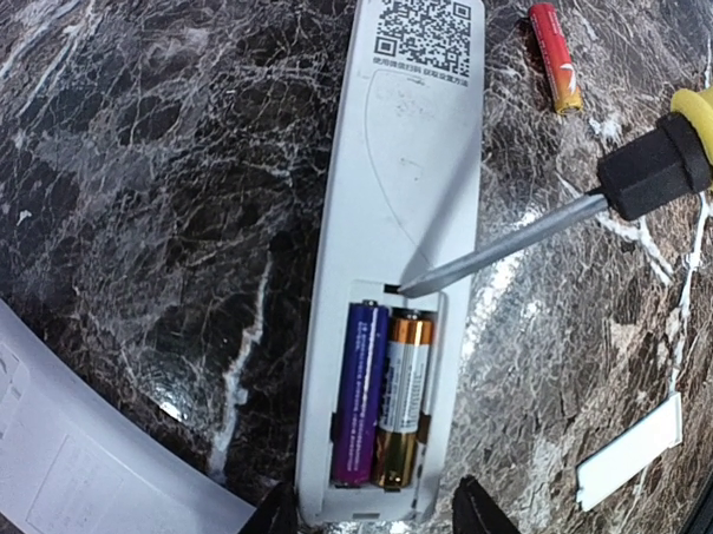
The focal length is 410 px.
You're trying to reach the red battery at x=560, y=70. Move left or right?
right
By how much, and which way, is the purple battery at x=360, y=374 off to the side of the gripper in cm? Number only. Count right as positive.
-0.4
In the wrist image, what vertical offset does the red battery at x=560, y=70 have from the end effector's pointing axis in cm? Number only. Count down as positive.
-10.7
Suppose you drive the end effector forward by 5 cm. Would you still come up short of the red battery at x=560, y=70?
Yes.
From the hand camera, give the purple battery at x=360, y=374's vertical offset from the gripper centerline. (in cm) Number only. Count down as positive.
-3.3
